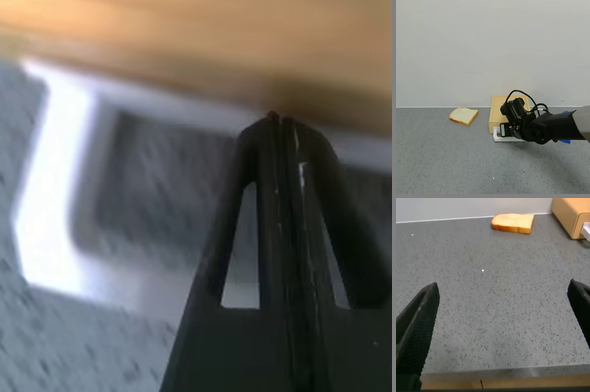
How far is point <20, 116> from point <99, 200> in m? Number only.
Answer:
0.042
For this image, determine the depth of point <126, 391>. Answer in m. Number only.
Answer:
0.180
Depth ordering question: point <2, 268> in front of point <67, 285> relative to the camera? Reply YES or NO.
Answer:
NO
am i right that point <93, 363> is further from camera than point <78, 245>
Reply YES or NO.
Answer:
YES
